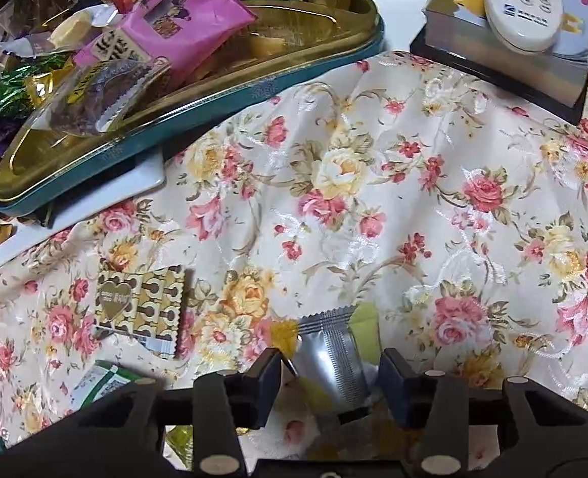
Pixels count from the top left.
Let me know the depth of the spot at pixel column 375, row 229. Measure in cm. Around 18.3 centimetres.
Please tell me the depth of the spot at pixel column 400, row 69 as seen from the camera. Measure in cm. 20.9 centimetres or so.
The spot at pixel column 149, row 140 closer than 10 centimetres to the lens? No.
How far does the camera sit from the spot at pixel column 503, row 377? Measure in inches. About 6.0 inches from the camera.
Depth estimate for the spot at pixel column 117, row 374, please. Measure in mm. It's 182 millimetres away.
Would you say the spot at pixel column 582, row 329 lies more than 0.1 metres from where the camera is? Yes.
